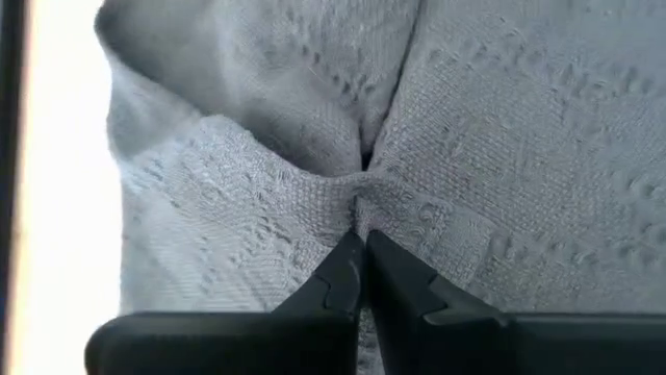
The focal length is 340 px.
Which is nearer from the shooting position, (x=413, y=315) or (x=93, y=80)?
(x=413, y=315)

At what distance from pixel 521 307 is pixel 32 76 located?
385 millimetres

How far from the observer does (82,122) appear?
10.32 inches

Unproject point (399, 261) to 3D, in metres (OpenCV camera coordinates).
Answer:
(0.015, 0.017, 0.081)

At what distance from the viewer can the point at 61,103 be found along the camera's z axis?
27.0cm

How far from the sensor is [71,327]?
0.794 ft

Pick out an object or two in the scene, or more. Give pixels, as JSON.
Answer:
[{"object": "small raised pucker", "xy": [359, 203]}]

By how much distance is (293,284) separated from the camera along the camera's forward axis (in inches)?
4.68

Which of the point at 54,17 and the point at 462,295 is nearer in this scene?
the point at 462,295

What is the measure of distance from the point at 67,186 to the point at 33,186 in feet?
0.117

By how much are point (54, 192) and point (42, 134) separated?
52 millimetres

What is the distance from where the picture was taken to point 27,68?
0.283 metres

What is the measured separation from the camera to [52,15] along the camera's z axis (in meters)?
0.278

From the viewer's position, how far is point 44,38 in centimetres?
28.0

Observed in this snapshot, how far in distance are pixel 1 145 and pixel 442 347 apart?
377 millimetres

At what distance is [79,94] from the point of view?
0.873 feet

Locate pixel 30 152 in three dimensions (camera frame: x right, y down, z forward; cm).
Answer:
(-25.0, -3.2, 27.3)
